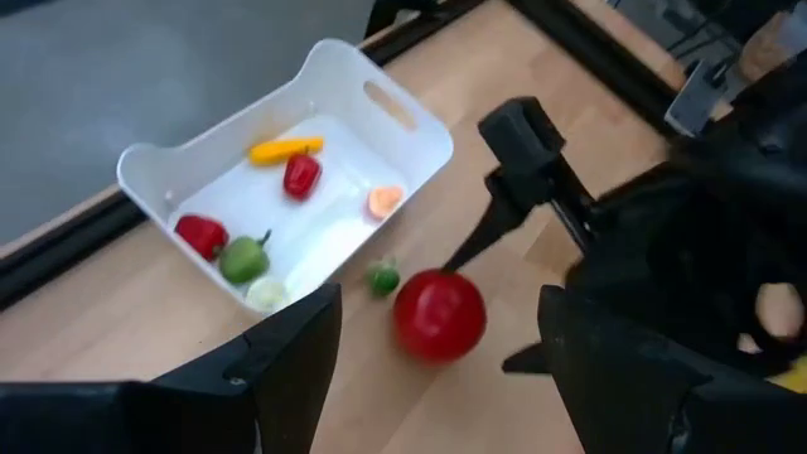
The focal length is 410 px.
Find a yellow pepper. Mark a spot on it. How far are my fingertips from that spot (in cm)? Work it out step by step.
Where the fingertips would meet: at (444, 302), depth ≈ 11.0 cm
Yellow pepper: at (270, 153), depth ≈ 33.6 cm
Forward = object depth - fingertip depth = 33.6 - 11.0 = 22.6 cm
Right of the fingertips ≈ -12.3 cm
Down from the fingertips ≈ -8.4 cm
Distance = √(forward² + right² + down²) = √(22.6² + (-12.3)² + (-8.4)²) = 27.1 cm
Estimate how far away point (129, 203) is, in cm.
29.1
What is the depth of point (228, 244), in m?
0.31
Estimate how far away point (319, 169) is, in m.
0.34
